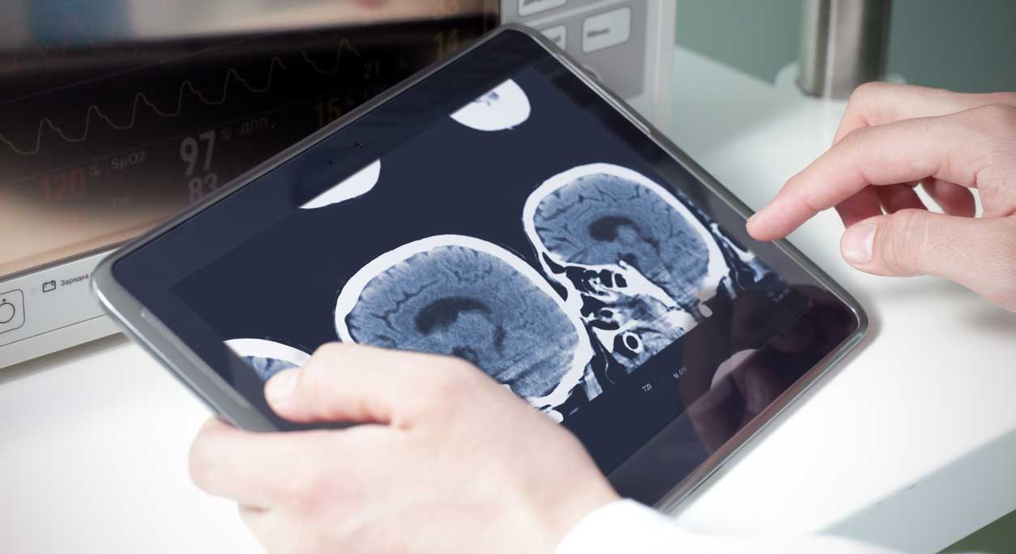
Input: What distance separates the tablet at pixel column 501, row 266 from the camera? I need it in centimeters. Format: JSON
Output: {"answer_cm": 56.0}
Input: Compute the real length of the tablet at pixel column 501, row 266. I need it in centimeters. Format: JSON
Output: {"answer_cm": 28.0}
